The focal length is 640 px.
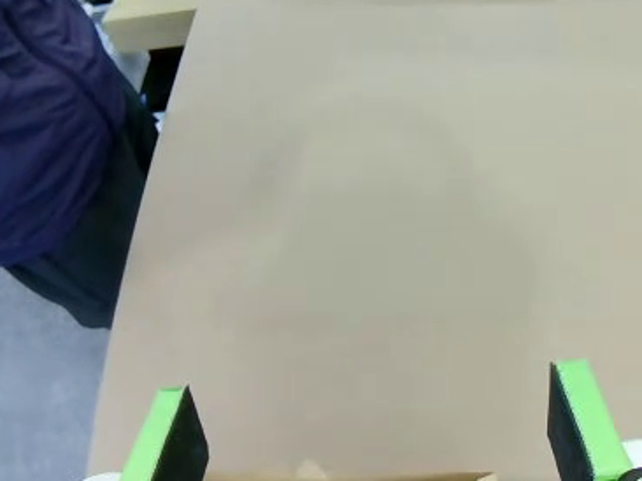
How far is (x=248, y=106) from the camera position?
63.2 centimetres

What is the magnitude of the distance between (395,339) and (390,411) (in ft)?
0.193

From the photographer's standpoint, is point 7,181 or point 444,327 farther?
point 7,181

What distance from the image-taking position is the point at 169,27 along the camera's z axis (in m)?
1.720

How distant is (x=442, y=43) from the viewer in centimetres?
62.0

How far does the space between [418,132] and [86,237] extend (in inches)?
17.38

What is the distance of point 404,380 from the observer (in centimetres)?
49.4

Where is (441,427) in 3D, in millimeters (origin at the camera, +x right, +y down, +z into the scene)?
(91, 145, 473)

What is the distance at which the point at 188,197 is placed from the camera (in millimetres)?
601

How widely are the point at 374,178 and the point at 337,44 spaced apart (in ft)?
0.549

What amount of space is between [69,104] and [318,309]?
0.363m

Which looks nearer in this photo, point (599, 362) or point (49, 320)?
point (599, 362)

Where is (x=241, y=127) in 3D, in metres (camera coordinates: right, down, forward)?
(-0.080, -0.112, 0.623)

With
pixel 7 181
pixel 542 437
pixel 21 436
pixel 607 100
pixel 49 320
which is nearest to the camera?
pixel 542 437

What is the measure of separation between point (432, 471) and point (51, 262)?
0.547 metres

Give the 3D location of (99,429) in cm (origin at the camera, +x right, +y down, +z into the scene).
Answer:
(-19.6, 16.5, 52.0)

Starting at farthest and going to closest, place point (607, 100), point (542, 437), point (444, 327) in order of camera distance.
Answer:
point (607, 100)
point (444, 327)
point (542, 437)

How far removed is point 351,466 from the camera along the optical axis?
1.556ft

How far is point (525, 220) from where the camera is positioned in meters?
0.528

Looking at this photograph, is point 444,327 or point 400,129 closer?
point 444,327

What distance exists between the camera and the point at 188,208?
59.6cm

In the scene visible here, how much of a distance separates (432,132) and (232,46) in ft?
0.812

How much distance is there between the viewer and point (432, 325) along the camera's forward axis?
50.7cm
